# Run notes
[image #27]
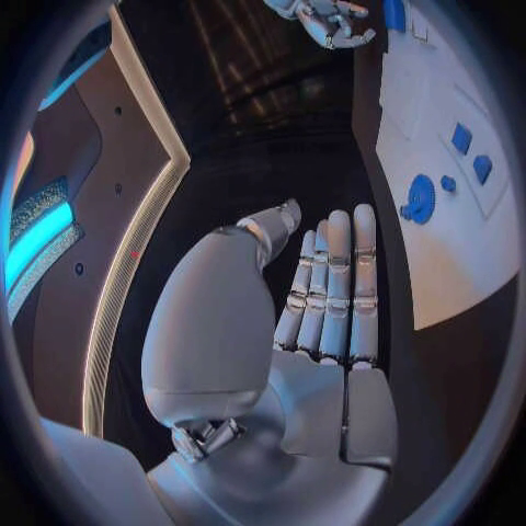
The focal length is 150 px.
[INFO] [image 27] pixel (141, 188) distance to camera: 1.30 m
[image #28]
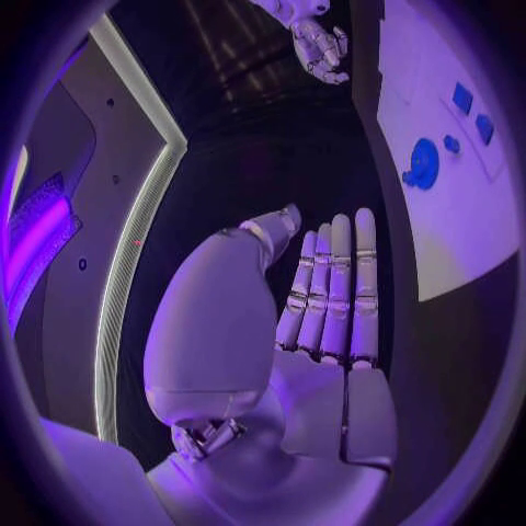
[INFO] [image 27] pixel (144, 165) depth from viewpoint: 1.27 m
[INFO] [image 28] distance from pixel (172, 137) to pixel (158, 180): 0.52 m
